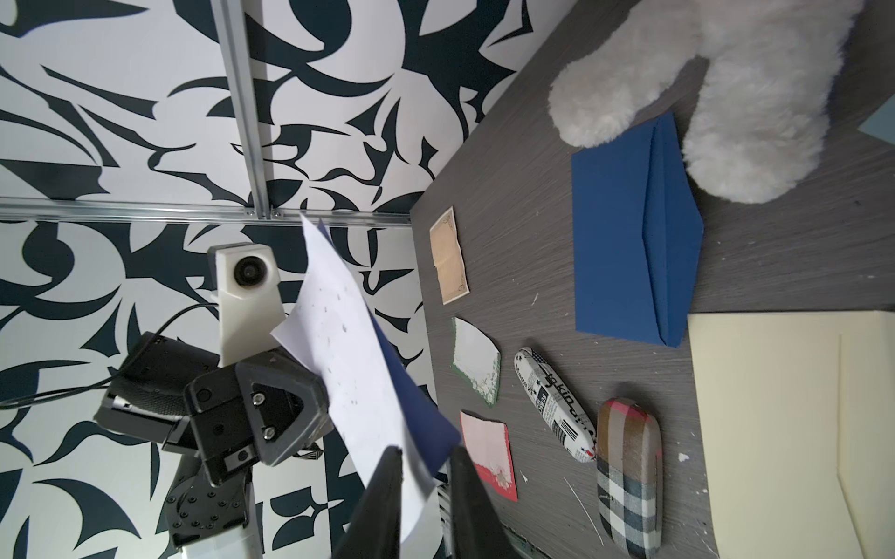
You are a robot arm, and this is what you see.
> With only the camera's flash as light, would the teddy bear at (769, 45) receive more flash light than the envelope at (635, 214)?
a. no
b. yes
b. yes
> Suppose the gripper grabbed at its current spot and missed the teddy bear at (769, 45); from the camera's view, was the miss to the left or right of the teddy bear at (769, 45)?
a. left
b. right
a. left
> Counting pixel rows from the top of the image, which of the teddy bear at (769, 45) or the envelope at (635, 214) has the lower row index?
a. the envelope
b. the teddy bear
b. the teddy bear
